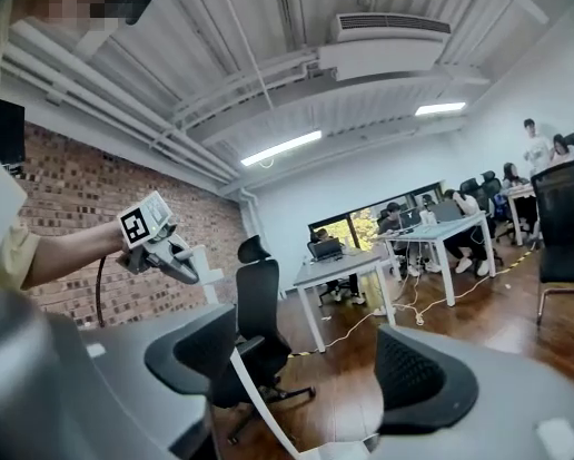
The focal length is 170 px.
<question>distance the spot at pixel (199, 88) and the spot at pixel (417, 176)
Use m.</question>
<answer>Around 4.28 m.</answer>
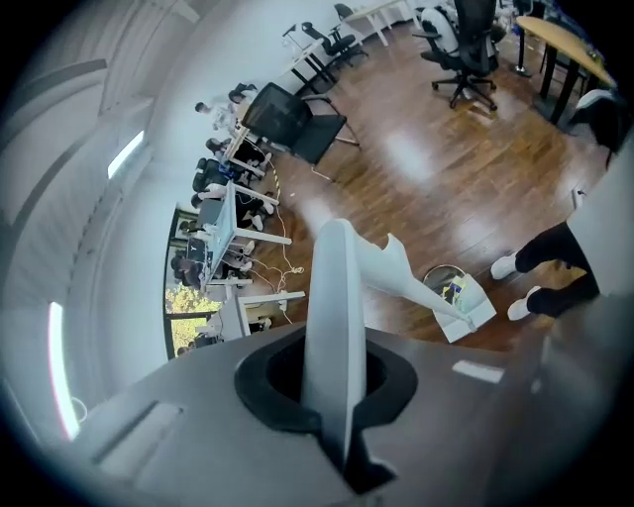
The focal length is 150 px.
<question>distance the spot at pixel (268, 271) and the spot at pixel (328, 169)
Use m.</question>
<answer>Around 1.50 m.</answer>
